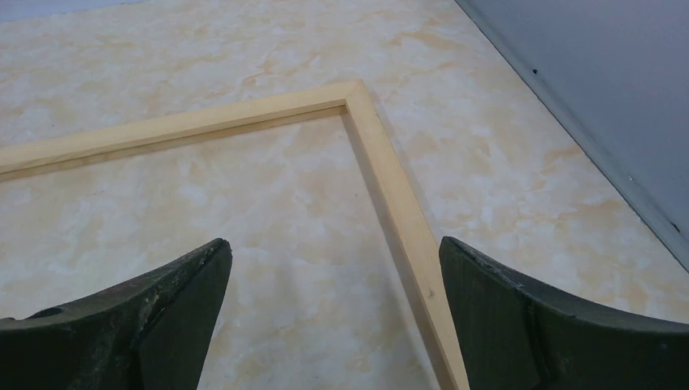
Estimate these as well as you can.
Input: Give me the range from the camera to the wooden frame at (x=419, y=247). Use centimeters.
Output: 22.9 centimetres
